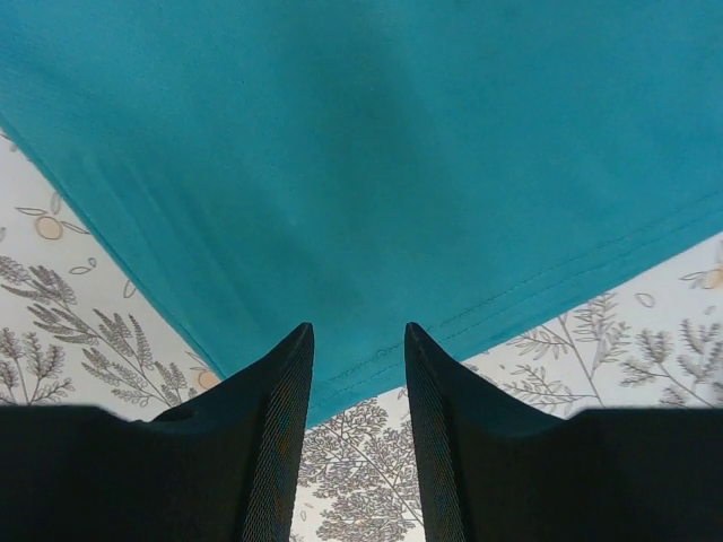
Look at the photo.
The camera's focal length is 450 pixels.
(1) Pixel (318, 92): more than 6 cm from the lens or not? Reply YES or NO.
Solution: YES.
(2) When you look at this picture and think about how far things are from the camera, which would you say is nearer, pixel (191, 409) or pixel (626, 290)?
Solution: Going with pixel (191, 409).
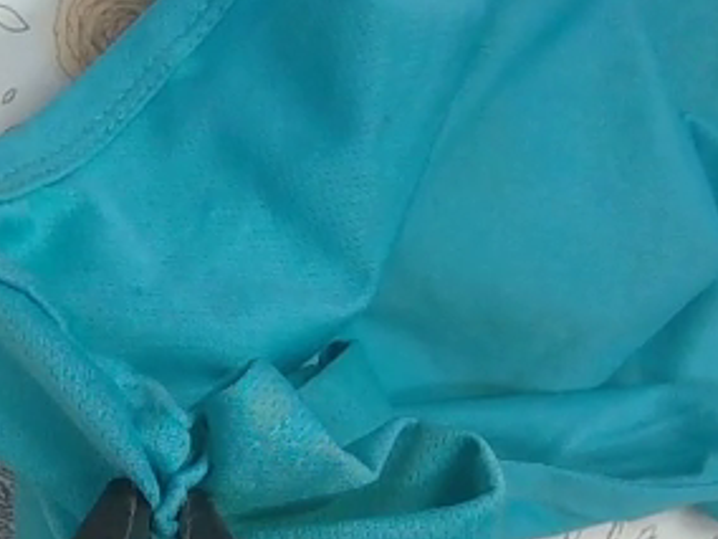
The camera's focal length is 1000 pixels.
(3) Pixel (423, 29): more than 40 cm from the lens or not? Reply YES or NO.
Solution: NO.
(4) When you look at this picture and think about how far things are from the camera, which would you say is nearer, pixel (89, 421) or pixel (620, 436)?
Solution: Going with pixel (89, 421).
